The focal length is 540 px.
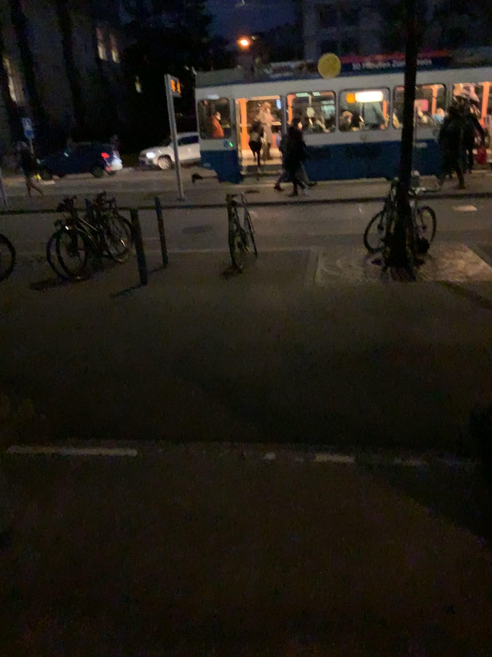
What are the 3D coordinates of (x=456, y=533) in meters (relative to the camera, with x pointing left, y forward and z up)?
(-0.79, 2.03, -0.79)

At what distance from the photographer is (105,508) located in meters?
2.31

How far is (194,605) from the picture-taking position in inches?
70.2

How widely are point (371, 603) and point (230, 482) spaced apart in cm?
86

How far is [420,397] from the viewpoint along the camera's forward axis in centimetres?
345

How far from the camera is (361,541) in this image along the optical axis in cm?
202

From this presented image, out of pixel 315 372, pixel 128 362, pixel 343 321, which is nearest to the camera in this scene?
pixel 315 372

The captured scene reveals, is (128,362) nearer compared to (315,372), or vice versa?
(315,372)

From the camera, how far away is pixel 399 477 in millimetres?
2395

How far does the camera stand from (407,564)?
189 centimetres

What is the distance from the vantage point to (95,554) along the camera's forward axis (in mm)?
2057

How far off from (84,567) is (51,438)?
4.03 ft

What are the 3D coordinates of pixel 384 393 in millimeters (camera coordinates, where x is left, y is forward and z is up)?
(-911, 3545, -466)

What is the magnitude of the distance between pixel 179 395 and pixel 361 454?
142 centimetres

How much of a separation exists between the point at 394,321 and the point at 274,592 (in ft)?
11.3

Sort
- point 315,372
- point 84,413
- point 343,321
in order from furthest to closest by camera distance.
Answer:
1. point 343,321
2. point 315,372
3. point 84,413

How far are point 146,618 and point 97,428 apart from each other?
5.34 ft

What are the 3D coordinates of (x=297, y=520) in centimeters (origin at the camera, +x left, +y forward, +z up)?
(-21, 216, -79)

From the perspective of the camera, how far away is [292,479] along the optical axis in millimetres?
2430

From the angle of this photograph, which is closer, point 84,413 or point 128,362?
point 84,413

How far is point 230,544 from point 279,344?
2521 mm

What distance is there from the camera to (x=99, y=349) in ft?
14.9
